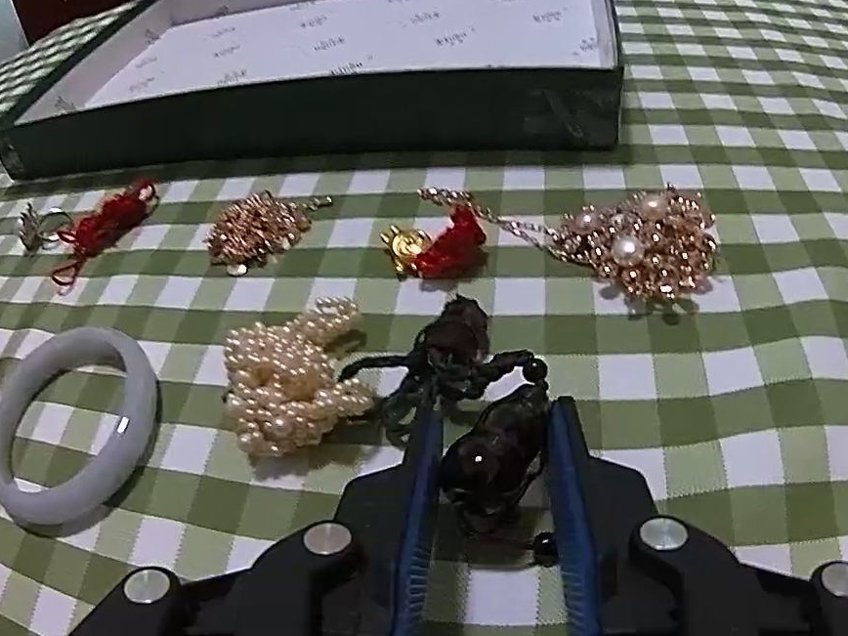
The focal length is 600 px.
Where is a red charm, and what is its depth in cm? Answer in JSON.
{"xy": [453, 255], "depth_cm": 17.9}
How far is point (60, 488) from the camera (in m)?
0.124
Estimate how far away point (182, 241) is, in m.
0.207
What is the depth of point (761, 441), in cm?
13.2
